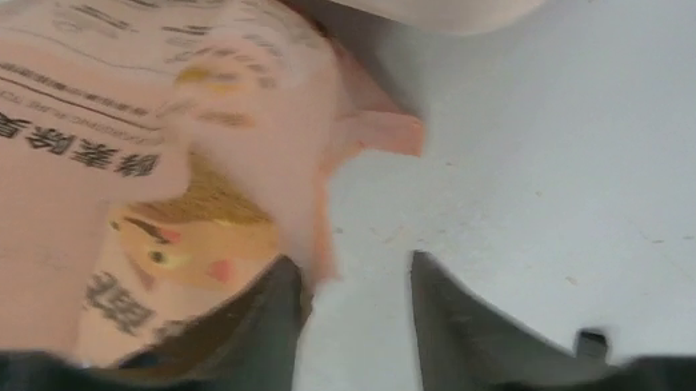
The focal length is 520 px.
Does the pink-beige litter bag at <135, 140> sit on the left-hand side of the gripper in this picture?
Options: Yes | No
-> Yes
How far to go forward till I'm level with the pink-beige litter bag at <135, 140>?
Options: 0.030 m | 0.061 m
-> 0.030 m
